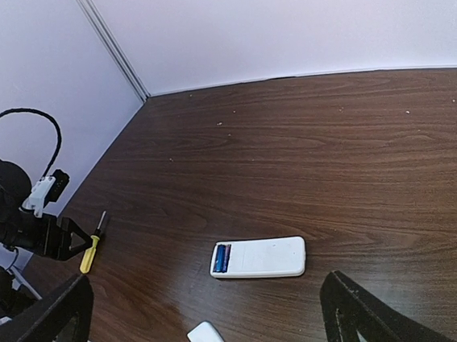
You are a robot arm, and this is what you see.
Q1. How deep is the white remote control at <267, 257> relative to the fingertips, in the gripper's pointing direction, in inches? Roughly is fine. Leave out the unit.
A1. 7

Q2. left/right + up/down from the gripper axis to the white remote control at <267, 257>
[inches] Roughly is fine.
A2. 3 right / 7 down

